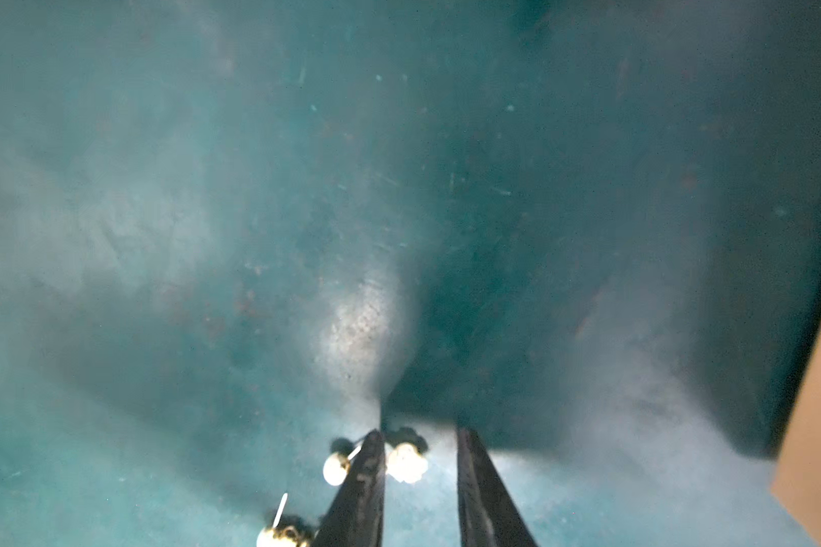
The flower stud at (407, 461): how do the jaws need to move on all three axes to get there (cm)?

left: 0.4 centimetres, down: 1.1 centimetres, forward: 0.7 centimetres

